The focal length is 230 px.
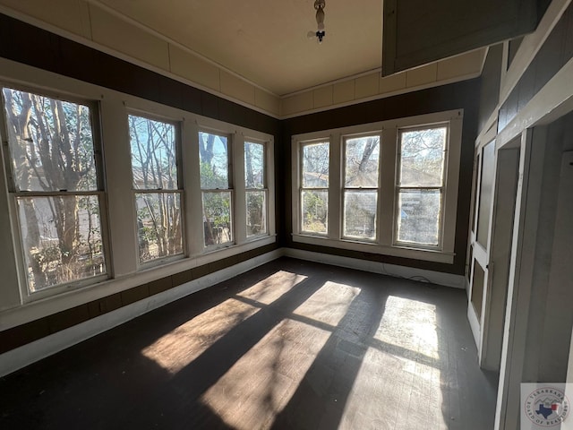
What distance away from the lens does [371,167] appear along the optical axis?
392 cm

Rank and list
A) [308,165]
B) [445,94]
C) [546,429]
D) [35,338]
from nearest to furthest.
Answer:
[546,429] → [35,338] → [445,94] → [308,165]

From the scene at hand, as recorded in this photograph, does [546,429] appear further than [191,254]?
No

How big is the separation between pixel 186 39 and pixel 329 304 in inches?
145

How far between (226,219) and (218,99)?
1.82m

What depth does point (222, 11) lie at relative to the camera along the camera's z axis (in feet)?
7.73

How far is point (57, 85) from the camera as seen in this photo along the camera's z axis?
6.68ft

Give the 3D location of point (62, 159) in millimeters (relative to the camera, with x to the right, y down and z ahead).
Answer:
(-2052, -512, 2148)

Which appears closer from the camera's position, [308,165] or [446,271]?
[446,271]

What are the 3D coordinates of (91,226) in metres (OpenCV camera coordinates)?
(-1.95, 0.11, 2.35)

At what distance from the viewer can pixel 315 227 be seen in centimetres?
466

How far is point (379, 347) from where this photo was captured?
2.15m

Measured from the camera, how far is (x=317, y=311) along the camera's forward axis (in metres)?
2.78

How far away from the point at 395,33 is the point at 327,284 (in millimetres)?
3028

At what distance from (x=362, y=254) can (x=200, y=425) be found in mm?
3309

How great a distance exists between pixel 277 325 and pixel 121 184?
2239 millimetres

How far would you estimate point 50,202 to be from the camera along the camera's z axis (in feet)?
6.88

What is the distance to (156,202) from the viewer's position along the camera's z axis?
2.88 meters

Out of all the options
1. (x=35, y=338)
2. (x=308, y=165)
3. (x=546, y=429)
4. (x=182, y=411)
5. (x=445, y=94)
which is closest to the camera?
(x=546, y=429)

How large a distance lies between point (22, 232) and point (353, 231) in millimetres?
4088

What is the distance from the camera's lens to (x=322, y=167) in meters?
4.41

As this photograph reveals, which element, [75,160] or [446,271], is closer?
[75,160]

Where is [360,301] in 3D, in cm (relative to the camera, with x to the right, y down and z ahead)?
(95, 111, 301)
